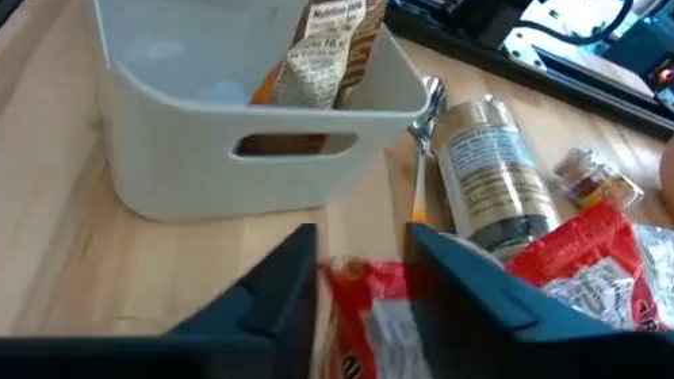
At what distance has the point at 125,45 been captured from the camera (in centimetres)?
25.1

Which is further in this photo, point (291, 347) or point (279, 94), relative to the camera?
point (279, 94)

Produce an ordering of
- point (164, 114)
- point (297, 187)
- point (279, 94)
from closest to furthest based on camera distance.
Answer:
point (164, 114) < point (279, 94) < point (297, 187)

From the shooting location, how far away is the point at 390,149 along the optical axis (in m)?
0.31

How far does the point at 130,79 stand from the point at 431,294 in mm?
107

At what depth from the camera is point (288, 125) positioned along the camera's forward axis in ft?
0.53

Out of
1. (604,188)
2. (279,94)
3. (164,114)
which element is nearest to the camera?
(164,114)

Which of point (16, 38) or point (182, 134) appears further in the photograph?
point (16, 38)

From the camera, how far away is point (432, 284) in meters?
0.10

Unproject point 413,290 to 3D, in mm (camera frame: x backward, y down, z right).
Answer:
(-107, 24, 18)

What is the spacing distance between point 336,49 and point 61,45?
0.526 ft

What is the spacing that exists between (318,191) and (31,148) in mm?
133

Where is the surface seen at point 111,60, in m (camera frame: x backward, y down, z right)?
(-0.139, -0.042, -0.073)

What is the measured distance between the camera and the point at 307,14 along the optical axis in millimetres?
154

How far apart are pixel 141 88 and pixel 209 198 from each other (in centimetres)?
6.7

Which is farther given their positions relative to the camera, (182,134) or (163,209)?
(163,209)

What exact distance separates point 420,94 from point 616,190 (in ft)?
0.74

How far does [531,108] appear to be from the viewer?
0.46 m

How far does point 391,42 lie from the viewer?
0.741ft

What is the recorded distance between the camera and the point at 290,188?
21.1 cm

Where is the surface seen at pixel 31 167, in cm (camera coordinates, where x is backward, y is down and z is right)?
(-18.7, -1.0, -13.3)

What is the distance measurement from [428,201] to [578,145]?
0.25 metres

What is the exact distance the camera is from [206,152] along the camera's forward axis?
0.527ft
